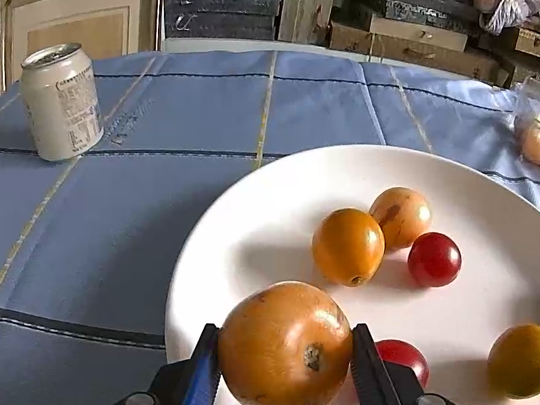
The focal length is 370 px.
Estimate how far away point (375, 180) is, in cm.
24.4
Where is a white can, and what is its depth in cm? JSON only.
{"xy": [60, 97], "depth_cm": 22.6}
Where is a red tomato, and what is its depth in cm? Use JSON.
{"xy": [433, 255], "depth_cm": 18.6}
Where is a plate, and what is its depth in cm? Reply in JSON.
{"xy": [250, 241], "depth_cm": 19.9}
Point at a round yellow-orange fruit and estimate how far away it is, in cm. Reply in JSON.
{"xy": [286, 339], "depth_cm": 10.1}
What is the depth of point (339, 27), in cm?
106.3
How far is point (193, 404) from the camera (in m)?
0.082
